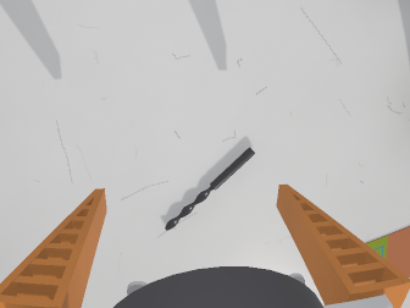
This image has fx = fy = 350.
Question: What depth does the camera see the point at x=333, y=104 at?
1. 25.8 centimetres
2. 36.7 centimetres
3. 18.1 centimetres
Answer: 3

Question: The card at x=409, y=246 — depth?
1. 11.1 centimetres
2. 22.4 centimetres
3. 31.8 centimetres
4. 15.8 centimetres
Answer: 2

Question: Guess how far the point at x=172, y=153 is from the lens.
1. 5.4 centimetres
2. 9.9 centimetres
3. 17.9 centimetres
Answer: 3

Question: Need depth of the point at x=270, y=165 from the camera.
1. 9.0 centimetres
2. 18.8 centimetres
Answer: 2

